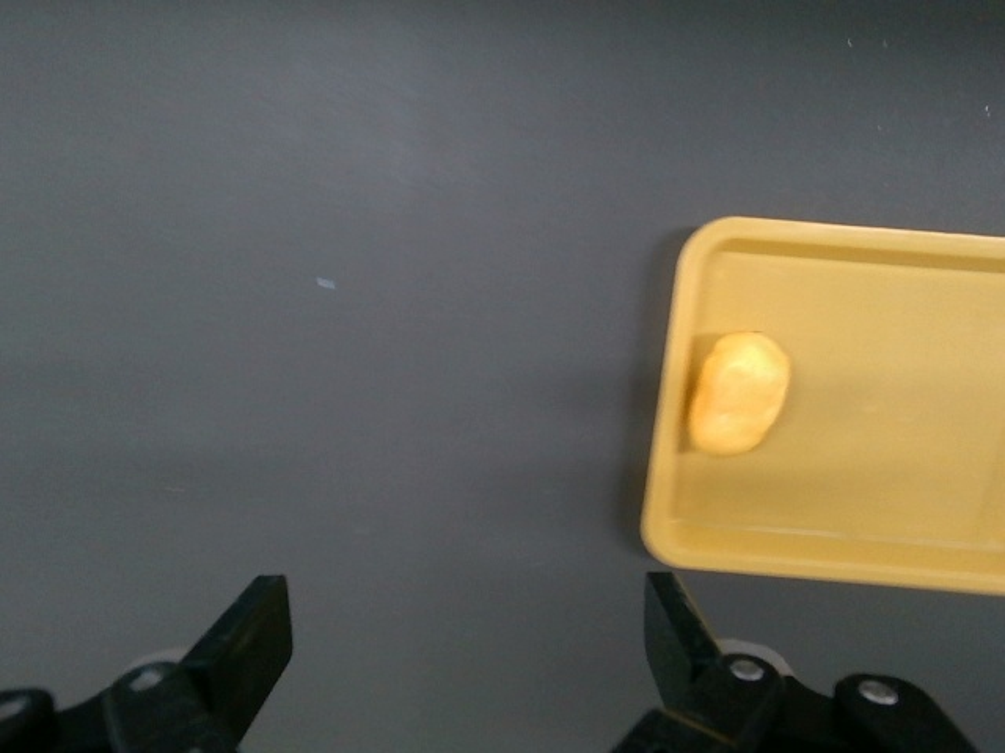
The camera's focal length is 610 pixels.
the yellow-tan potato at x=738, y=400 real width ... 58 millimetres.
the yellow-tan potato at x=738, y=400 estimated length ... 87 millimetres.
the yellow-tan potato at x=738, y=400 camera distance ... 412 millimetres.
